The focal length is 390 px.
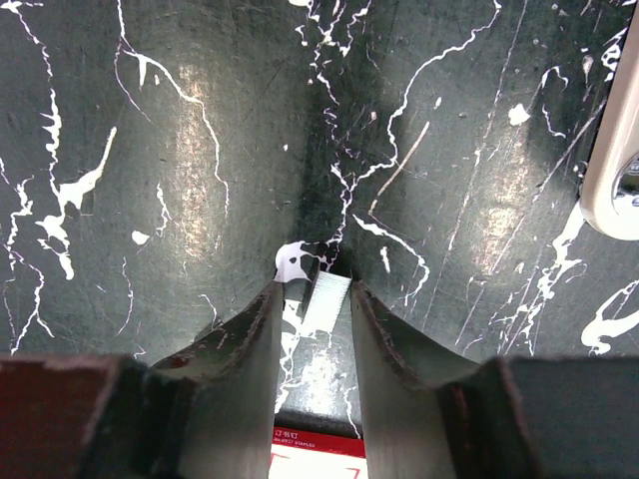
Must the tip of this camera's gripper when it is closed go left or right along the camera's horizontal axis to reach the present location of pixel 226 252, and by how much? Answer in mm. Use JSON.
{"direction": "left", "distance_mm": 34}

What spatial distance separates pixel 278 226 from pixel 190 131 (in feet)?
0.14

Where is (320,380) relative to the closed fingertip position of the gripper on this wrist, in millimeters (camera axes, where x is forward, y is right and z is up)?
(24, 1, -41)

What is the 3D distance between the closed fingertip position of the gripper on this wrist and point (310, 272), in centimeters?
0.9

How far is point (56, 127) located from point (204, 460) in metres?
0.12

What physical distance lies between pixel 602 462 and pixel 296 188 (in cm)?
11.6

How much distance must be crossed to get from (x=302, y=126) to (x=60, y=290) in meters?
0.12

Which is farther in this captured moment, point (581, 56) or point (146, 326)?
point (146, 326)

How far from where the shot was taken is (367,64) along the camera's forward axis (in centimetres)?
11.8

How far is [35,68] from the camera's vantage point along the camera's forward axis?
0.12 meters

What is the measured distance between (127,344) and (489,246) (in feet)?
0.50

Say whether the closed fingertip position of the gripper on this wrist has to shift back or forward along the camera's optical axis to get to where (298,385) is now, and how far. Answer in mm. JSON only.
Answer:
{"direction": "forward", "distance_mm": 25}

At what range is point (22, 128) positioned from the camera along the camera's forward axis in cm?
12.6

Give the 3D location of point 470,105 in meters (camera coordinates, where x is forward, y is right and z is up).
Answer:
(0.123, 0.047, 0.044)

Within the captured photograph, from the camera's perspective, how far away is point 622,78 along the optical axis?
0.388 ft

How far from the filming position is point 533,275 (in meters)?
0.15

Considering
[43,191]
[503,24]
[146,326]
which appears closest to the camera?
[503,24]

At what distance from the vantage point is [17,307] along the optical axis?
157 mm

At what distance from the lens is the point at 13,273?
0.15m

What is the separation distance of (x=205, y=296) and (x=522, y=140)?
5.03 inches

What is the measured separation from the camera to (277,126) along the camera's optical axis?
12.6cm

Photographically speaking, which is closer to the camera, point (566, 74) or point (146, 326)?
point (566, 74)

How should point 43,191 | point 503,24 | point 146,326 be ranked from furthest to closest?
1. point 146,326
2. point 43,191
3. point 503,24

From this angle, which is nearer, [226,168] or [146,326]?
[226,168]

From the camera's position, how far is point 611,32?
114 millimetres

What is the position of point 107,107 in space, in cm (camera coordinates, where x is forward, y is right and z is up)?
(12.3, -6.9, 4.3)

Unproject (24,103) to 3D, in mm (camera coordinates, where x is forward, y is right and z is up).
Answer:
(123, -95, 45)
